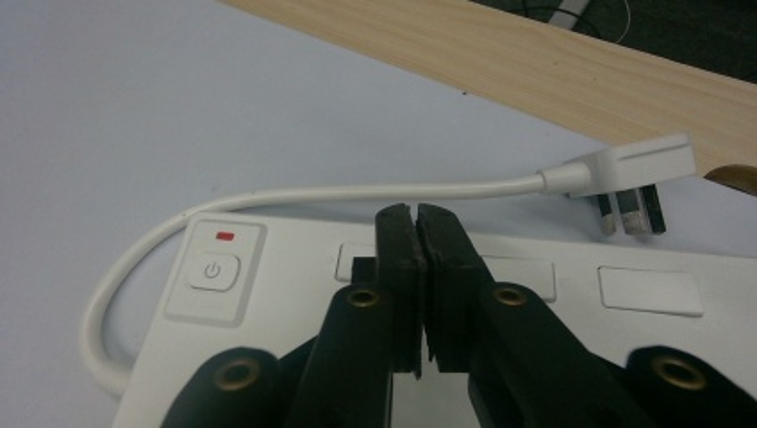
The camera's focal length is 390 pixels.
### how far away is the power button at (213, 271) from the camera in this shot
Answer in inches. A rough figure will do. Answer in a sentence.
The z-distance from the camera to the power button at (213, 271) is 5 in.

